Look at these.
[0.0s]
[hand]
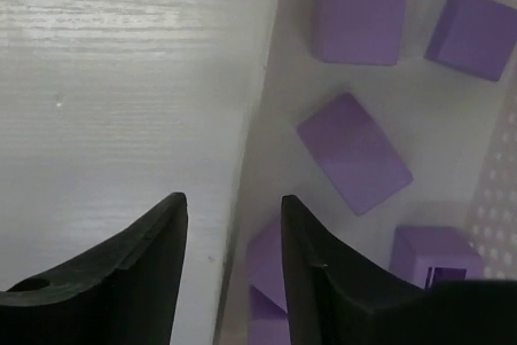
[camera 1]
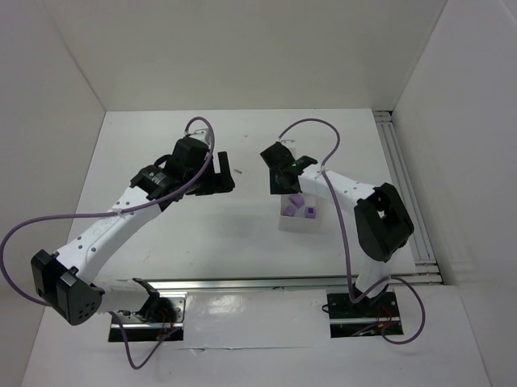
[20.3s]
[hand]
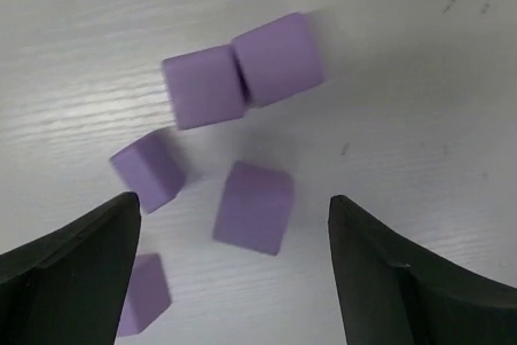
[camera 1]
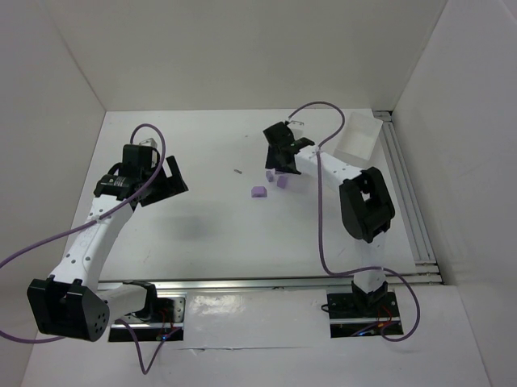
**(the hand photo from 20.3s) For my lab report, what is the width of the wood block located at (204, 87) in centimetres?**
2.9 centimeters

